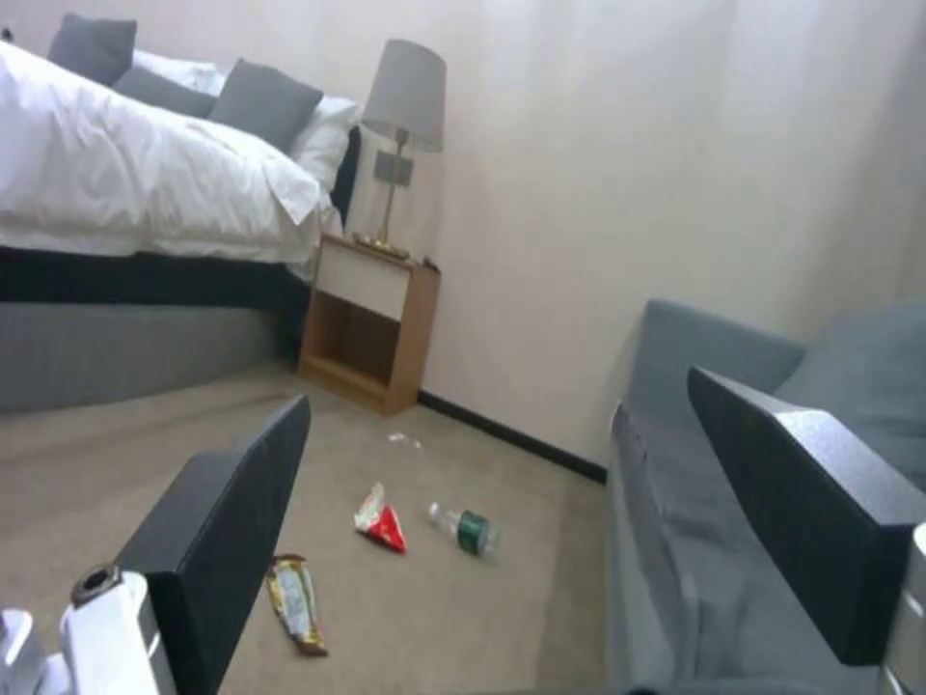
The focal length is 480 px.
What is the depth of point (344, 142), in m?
2.03
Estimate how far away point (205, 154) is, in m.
1.29
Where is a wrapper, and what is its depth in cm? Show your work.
Position in the image: (297, 603)
Edge pixels: (274, 611), (315, 602)
Span in pixels = √((315 - 274)² + (611 - 602)²) = 42 px
Physical span ≈ 6.3 cm
Depth = focal length · physical span / span in pixels = 480 · 6.3 / 42 = 72.0 cm
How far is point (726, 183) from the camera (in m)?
1.74
